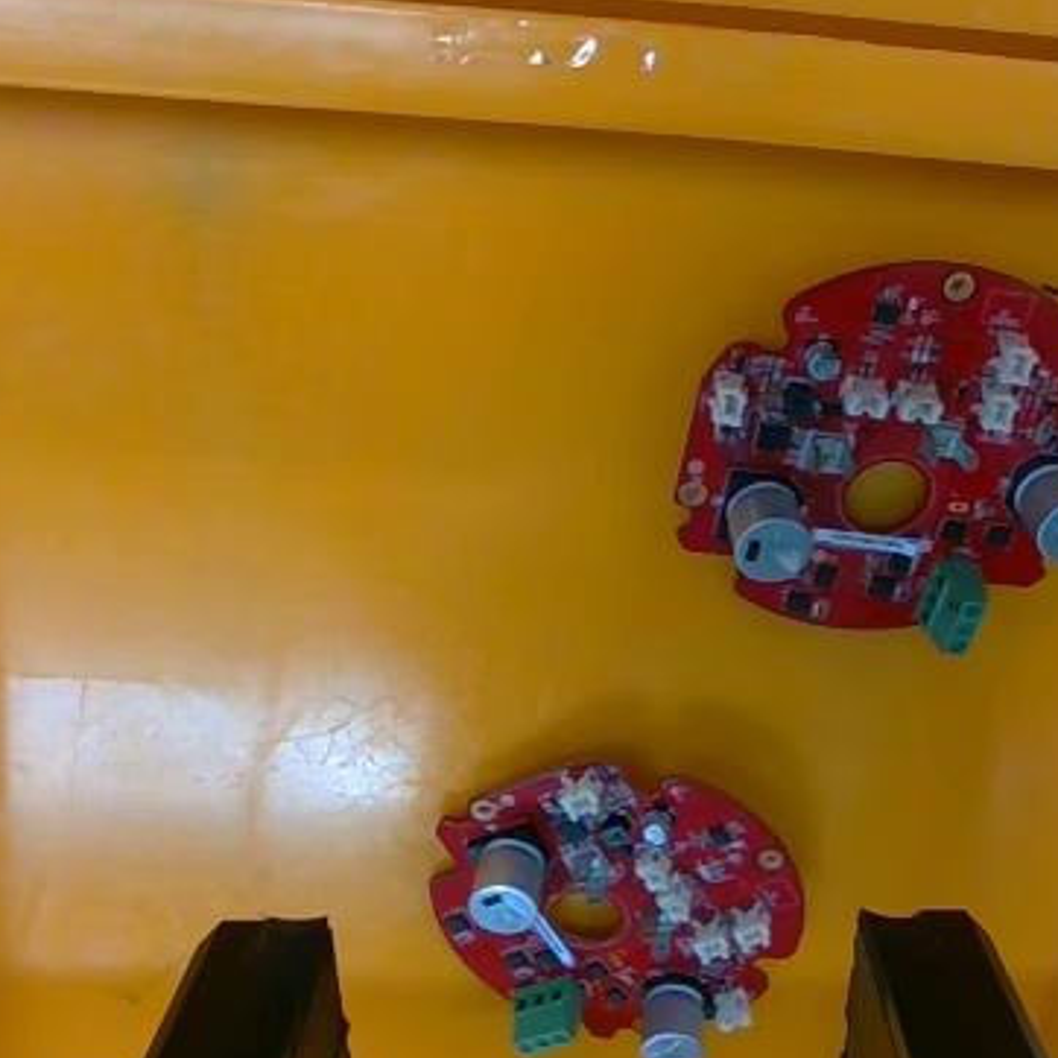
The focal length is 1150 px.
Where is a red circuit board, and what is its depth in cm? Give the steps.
Pixel: (720, 857)
Edges: (446, 934), (788, 856)
Size in the image = sqrt((788 - 446)^2 + (934 - 856)^2) = 351 px
Actual size ≈ 9.0 cm
Depth = focal length * actual size / size in the image = 1150 * 9.0 / 351 = 29.5 cm
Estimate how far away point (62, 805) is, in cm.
27.4
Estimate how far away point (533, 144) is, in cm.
22.4
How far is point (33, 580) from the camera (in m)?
0.252
